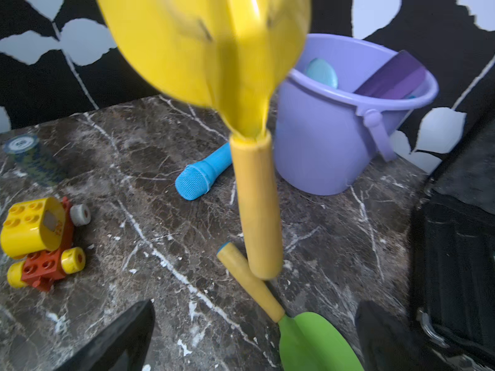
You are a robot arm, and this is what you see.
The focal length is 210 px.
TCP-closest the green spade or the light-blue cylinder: green spade
